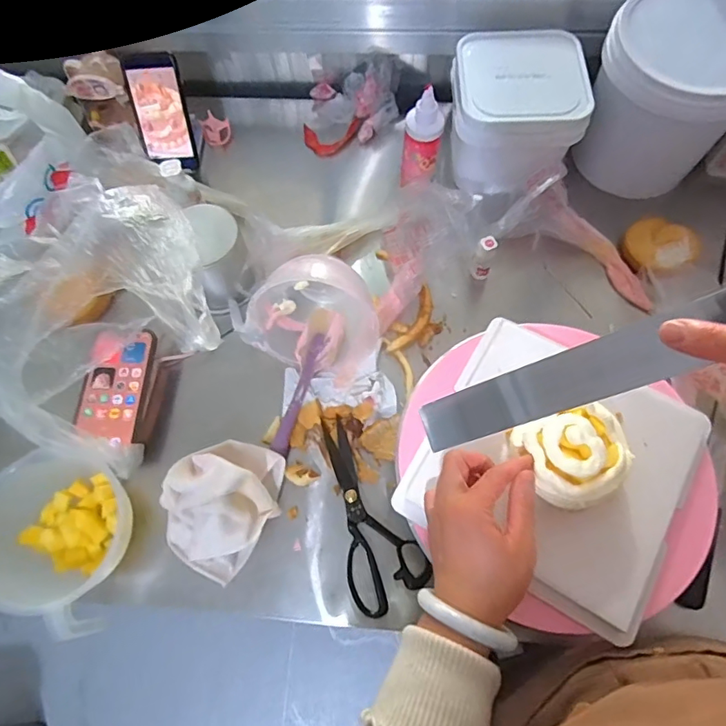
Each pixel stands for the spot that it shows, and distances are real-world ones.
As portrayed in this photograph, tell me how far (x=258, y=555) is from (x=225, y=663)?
0.798m

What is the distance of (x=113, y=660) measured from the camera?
1.156m

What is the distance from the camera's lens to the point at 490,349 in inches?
20.76

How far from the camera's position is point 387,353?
674mm

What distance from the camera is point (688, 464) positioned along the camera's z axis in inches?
18.88

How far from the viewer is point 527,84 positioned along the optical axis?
2.198 ft

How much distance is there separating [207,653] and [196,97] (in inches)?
46.22

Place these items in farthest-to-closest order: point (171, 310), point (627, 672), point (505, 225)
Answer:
1. point (505, 225)
2. point (171, 310)
3. point (627, 672)

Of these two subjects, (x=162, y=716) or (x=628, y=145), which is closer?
(x=628, y=145)

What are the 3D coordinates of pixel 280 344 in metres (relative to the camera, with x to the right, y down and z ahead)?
(-0.106, -0.024, 0.661)

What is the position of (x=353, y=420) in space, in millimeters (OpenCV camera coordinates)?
(-11, 69, 623)

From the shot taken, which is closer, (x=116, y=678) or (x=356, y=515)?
(x=356, y=515)

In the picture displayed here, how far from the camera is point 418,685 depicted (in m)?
0.347

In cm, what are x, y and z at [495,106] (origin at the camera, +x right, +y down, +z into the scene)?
(17.0, -32.9, 65.7)

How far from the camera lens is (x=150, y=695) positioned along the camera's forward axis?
117.5 centimetres

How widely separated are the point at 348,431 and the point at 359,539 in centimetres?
12.7

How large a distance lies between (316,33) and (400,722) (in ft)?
2.902

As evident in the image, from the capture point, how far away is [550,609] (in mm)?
444

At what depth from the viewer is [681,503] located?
47.0 cm

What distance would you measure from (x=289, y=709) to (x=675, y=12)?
1.429m

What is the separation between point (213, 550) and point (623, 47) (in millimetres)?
750

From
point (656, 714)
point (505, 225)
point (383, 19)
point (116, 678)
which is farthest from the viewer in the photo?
point (116, 678)

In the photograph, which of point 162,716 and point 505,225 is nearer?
point 505,225
